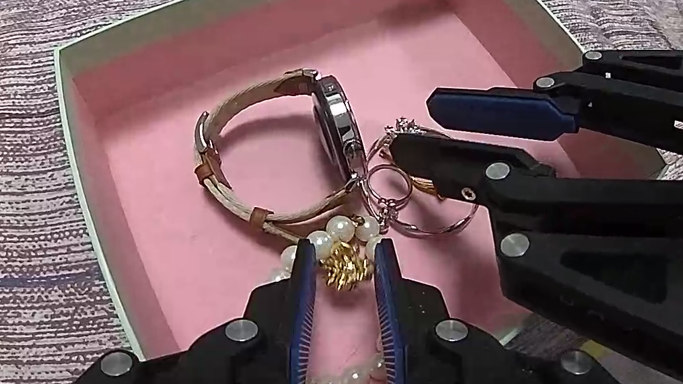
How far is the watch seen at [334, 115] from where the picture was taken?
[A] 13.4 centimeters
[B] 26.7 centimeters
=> [A] 13.4 centimeters
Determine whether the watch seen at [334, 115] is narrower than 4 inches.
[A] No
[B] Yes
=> [B] Yes
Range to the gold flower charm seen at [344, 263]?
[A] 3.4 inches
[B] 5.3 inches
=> [B] 5.3 inches
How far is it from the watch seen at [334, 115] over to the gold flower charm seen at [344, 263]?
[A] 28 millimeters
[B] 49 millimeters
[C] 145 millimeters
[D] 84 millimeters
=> [B] 49 millimeters
